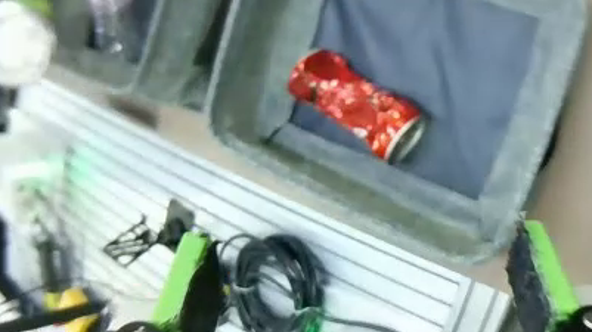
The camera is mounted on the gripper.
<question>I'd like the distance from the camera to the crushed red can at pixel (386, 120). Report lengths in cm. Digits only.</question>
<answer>43</answer>
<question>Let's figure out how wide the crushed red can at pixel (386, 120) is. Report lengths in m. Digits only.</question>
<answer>0.04</answer>
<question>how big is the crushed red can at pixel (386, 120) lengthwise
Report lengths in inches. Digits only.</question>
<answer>5</answer>
